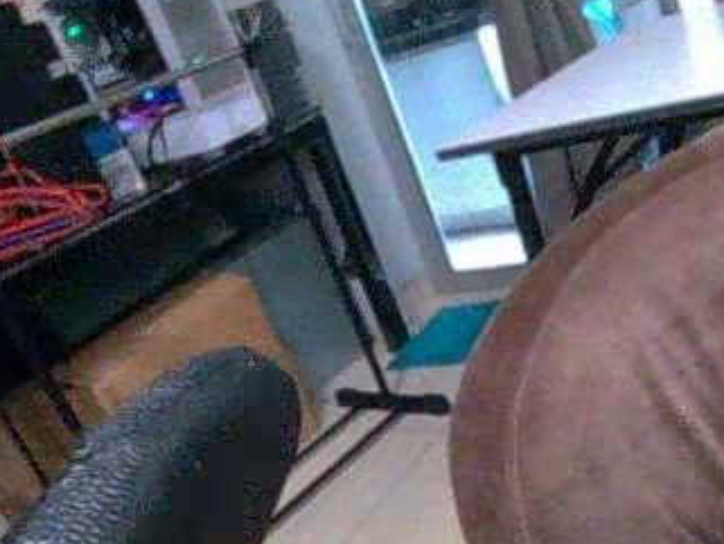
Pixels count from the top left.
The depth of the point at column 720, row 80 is 97.8 cm.
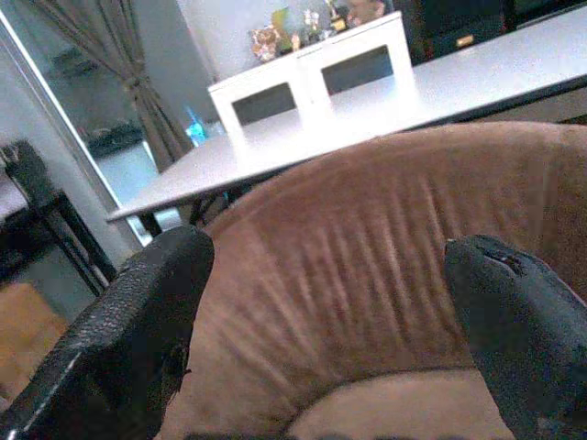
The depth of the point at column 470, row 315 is 8.8 cm.
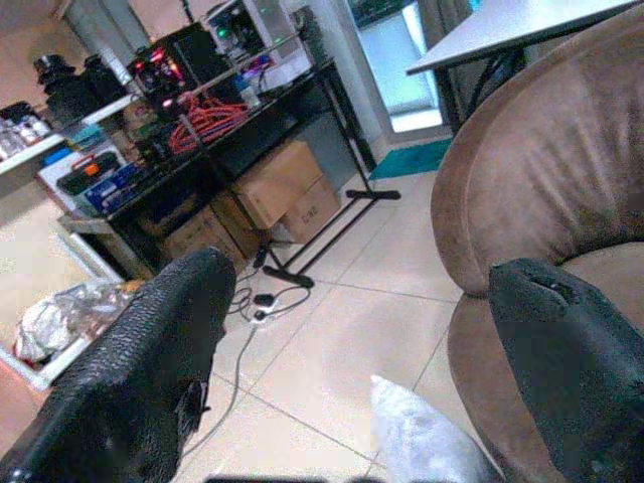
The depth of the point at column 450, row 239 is 73.6 cm.
